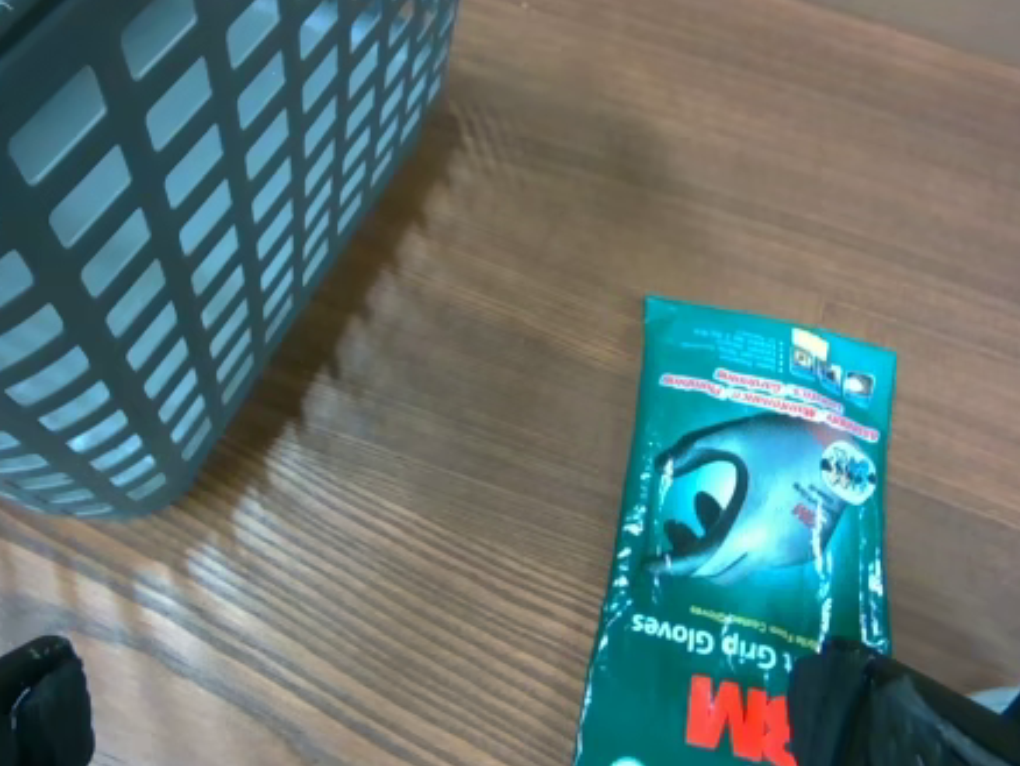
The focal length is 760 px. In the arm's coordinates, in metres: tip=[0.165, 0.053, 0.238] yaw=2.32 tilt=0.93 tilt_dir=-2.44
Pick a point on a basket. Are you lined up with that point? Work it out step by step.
Basket: pixel (38, 199)
Spot straight below the gripper: (411, 760)
Offset right in the image ~ -0.088 m
Offset up in the image ~ 0.102 m
Image right, in the arm's axes = (cos(yaw), sin(yaw)) = (cos(2.32), sin(2.32)) = (-0.681, 0.732)
Image up, in the arm's axes = (-sin(yaw), cos(yaw)) = (-0.732, -0.681)
Move = offset right * image right + offset up * image up = -0.088 * (-0.681, 0.732) + 0.102 * (-0.732, -0.681) = (-0.015, -0.134) m
New position = tip + move = (0.165, 0.053) + (-0.015, -0.134) = (0.150, -0.081) m
Length of the move = sqrt((-0.015)**2 + (-0.134)**2) = 0.135 m
Lined up (within 0.02 m)? 0.135 >= 0.02, so no
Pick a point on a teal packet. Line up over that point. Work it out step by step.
Teal packet: pixel (746, 569)
Spot straight below the gripper: (411, 760)
Offset right in the image ~ 0.155 m
Offset up in the image ~ 0.083 m
Image right, in the arm's axes = (cos(yaw), sin(yaw)) = (cos(2.32), sin(2.32)) = (-0.681, 0.732)
Image up, in the arm's axes = (-sin(yaw), cos(yaw)) = (-0.732, -0.681)
Move = offset right * image right + offset up * image up = 0.155 * (-0.681, 0.732) + 0.083 * (-0.732, -0.681) = (-0.166, 0.057) m
New position = tip + move = (0.165, 0.053) + (-0.166, 0.057) = (-0.001, 0.110) m
Length of the move = sqrt((-0.166)**2 + 0.057**2) = 0.176 m
Already lined up (within 0.02 m)? 0.176 >= 0.02, so no
